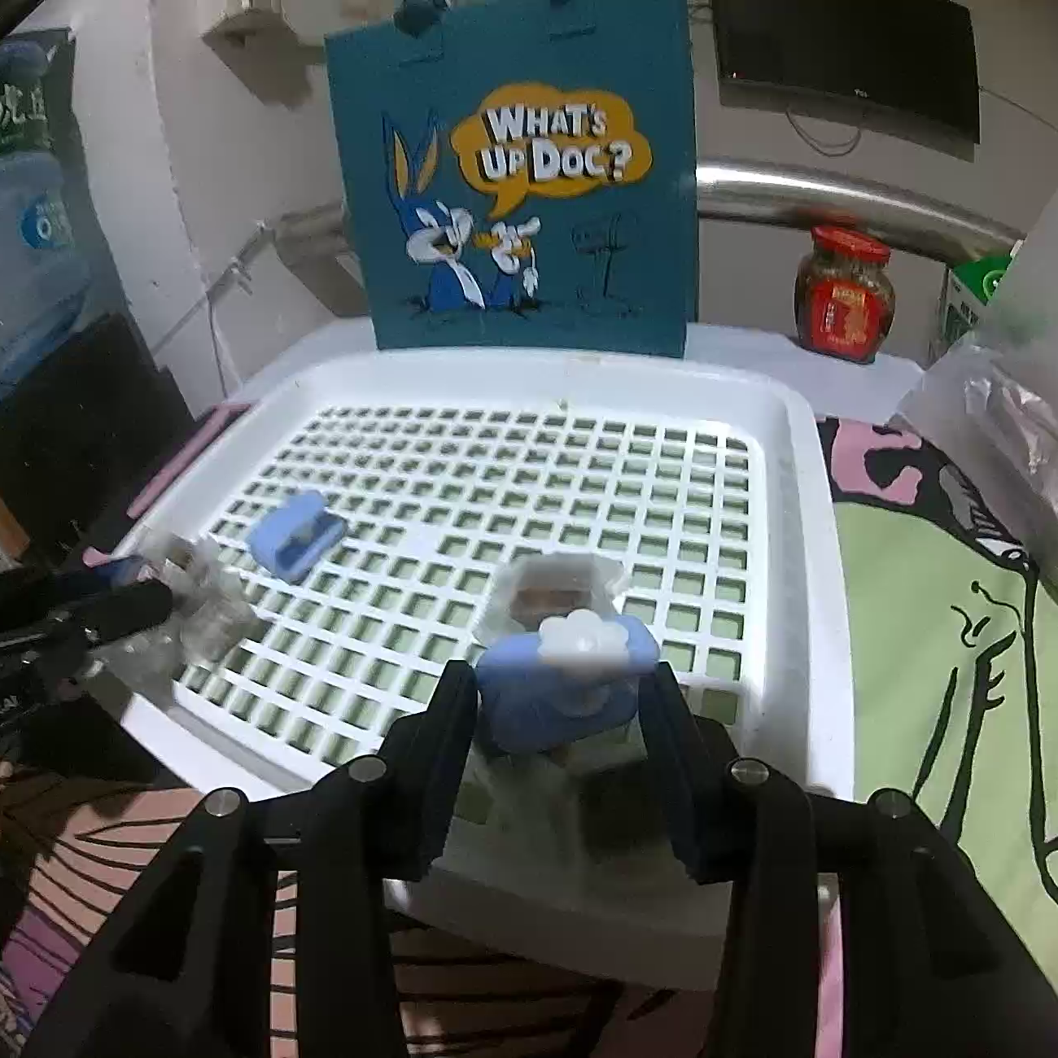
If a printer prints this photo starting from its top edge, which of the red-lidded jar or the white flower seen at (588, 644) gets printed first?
The red-lidded jar.

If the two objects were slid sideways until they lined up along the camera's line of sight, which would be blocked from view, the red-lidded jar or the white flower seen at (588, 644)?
The red-lidded jar.

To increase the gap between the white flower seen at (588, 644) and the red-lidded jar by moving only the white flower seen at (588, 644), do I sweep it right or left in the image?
Left.

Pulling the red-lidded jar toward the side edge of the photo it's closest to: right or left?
Right.

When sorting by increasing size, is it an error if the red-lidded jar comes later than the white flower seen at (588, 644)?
No.

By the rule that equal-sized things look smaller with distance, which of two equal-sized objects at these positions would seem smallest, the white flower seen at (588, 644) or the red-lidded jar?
The red-lidded jar.

